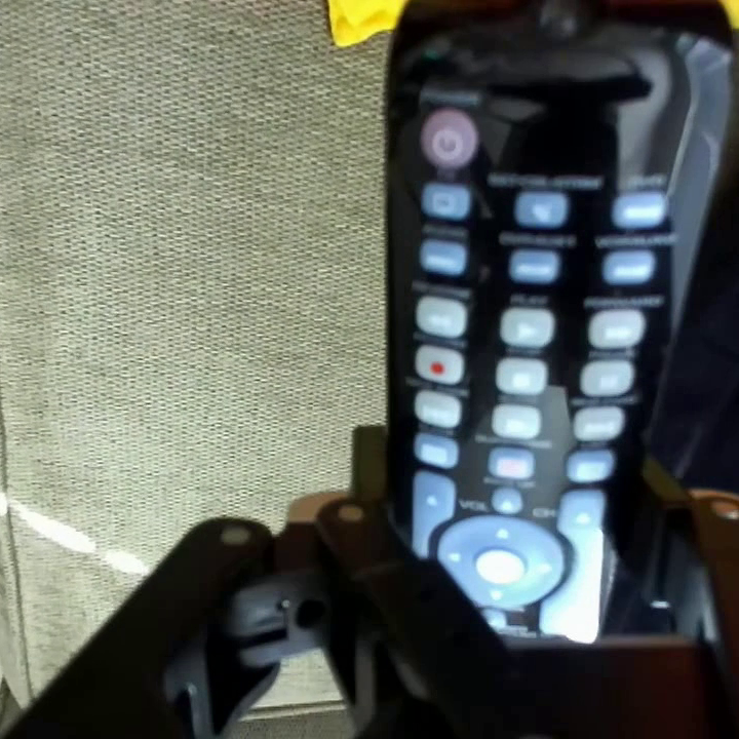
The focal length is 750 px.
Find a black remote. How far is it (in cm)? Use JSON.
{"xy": [557, 99], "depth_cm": 10.9}
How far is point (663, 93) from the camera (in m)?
0.107
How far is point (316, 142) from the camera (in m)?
0.344
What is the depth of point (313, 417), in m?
0.409
